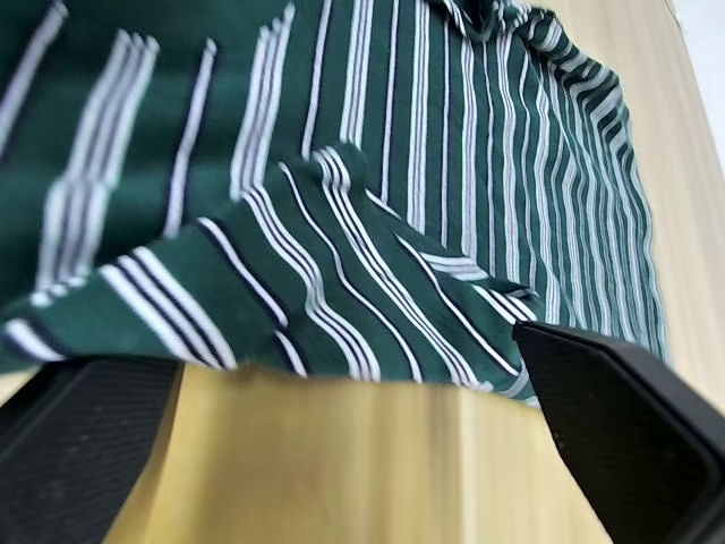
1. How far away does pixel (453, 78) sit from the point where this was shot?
~20.8 cm.
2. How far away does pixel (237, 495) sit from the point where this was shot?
~10.8 cm.
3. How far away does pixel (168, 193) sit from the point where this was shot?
~11.0 cm.
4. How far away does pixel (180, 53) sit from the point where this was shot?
~11.9 cm.
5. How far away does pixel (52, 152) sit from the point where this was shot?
~9.9 cm.
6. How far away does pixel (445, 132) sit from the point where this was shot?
~19.5 cm.
